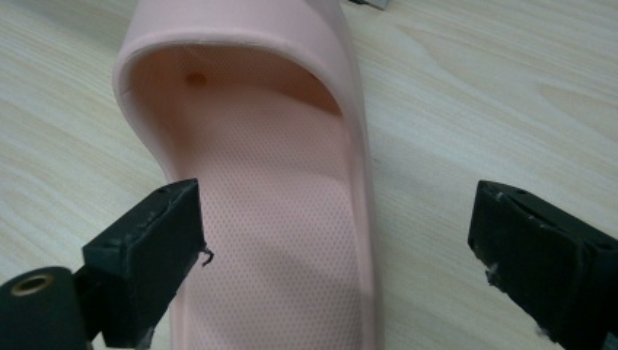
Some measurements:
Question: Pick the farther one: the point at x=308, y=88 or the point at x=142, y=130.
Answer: the point at x=308, y=88

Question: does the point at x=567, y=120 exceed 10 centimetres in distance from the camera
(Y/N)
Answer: Y

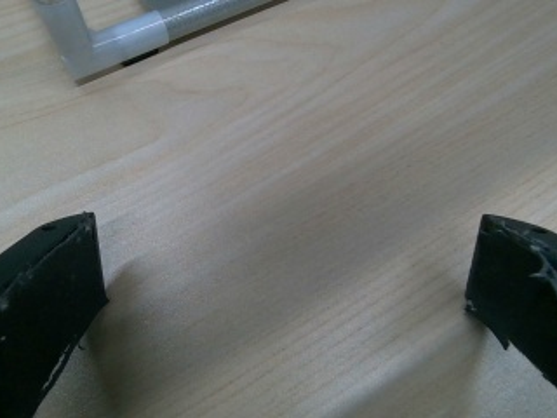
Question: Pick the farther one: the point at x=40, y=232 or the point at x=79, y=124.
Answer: the point at x=79, y=124

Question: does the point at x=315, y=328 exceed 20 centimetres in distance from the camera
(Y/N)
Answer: N

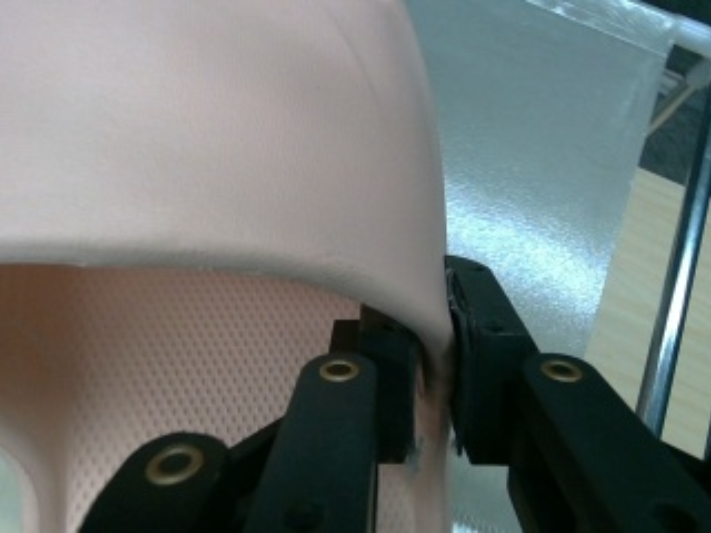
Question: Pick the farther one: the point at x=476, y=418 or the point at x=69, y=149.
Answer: the point at x=476, y=418

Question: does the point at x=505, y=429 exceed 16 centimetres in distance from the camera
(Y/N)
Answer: N

